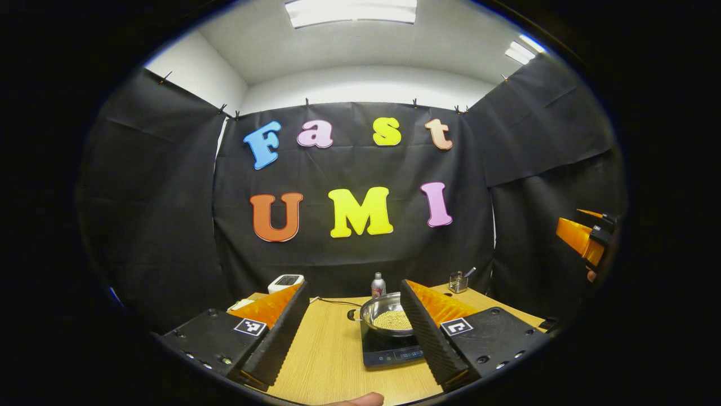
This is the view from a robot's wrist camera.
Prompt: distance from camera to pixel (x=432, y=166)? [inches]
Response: 40.7 inches.

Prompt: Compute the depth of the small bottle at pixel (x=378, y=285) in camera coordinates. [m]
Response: 0.640 metres.

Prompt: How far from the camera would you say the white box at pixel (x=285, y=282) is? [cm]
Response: 62.8 centimetres.

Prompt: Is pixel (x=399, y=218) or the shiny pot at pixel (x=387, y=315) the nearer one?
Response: The shiny pot at pixel (x=387, y=315).

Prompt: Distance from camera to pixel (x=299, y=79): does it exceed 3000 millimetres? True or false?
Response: False.

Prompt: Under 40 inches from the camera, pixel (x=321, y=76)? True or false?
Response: False.

